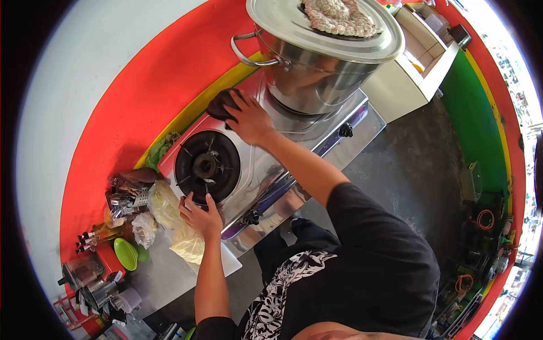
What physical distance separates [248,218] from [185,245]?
23.6cm

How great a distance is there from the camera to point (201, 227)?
44.3cm

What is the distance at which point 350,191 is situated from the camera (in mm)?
328

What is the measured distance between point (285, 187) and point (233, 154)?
186 mm

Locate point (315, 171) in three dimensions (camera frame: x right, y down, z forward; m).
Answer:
(0.074, -0.002, 0.386)

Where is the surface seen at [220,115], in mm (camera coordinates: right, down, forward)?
(-185, -171, 481)

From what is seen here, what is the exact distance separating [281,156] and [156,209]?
1.584 ft

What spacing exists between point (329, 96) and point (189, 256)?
0.66 meters

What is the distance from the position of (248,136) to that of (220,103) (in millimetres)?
160

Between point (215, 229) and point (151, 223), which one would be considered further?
point (151, 223)

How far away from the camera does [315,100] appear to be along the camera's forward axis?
458 mm

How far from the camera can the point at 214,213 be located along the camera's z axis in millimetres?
457

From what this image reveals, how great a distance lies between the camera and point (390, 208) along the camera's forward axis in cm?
135.4

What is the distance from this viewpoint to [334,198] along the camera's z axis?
13.99 inches

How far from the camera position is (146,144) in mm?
479

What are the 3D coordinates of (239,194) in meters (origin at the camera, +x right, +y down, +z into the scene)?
(-0.125, 0.065, 0.497)

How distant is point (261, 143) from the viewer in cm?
44.4

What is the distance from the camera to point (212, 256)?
0.38 meters

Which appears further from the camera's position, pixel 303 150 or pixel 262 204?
pixel 262 204

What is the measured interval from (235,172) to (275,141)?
0.16 m
